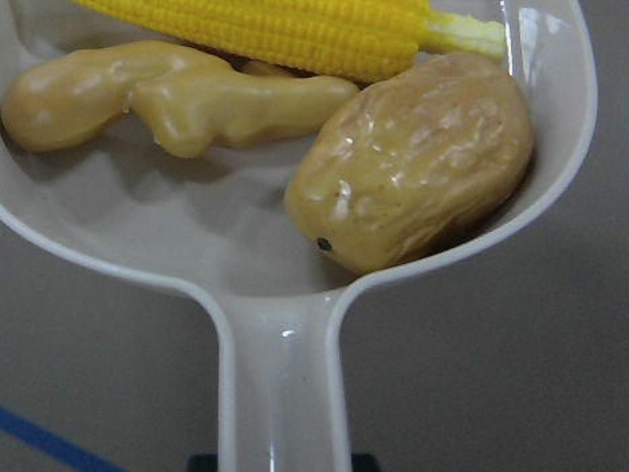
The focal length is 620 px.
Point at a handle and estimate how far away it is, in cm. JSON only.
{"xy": [283, 421], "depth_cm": 14.6}
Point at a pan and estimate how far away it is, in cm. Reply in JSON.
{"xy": [197, 229], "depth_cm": 21.3}
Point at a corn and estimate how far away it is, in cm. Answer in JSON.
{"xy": [298, 2], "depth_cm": 22.0}
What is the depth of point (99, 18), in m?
0.25
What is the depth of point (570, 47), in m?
0.20
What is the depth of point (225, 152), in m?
0.22
